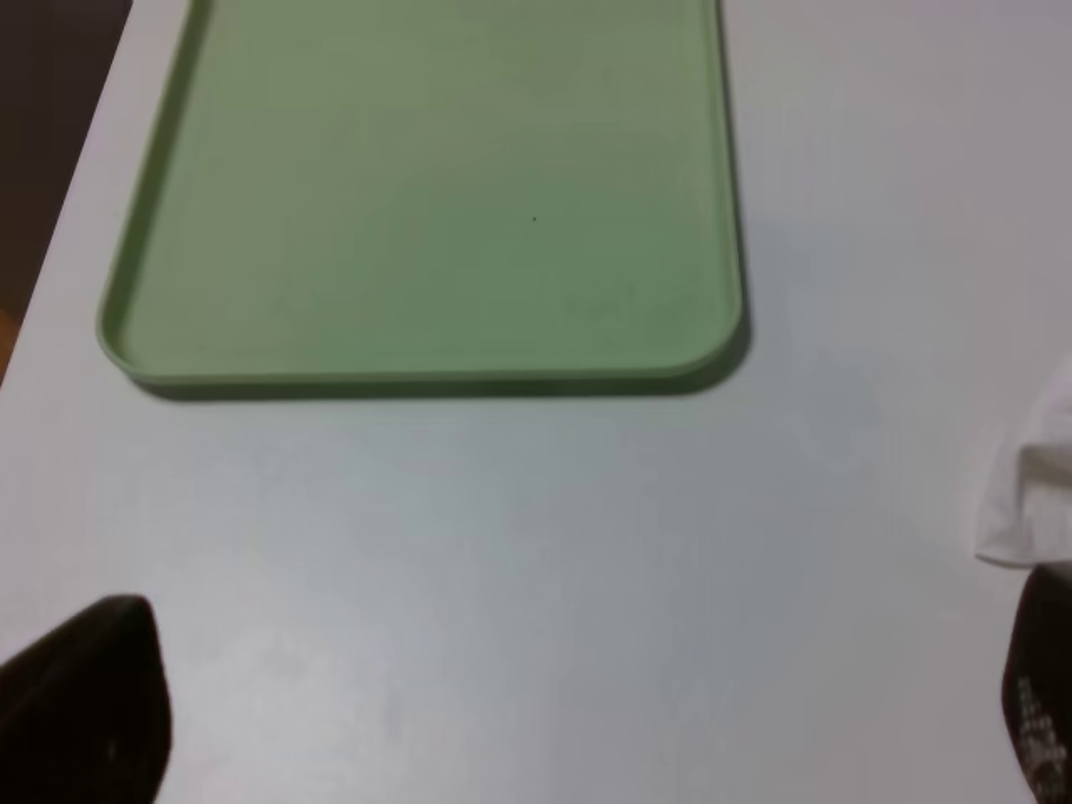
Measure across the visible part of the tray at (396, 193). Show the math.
Physical size ≈ 24.3 cm
Edges: (136, 196), (732, 196)
Size in pixels = 732 − 136 = 596 px
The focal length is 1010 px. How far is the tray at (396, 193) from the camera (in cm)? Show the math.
Depth = focal length × physical size ÷ size in pixels = 1010 × 24.3 ÷ 596 = 41.2 cm
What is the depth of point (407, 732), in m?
0.321
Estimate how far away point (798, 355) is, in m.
0.378
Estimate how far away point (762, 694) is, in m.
0.322
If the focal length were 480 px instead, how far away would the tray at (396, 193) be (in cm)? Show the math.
Depth = focal length × physical size ÷ size in pixels = 480 × 24.3 ÷ 596 = 19.6 cm
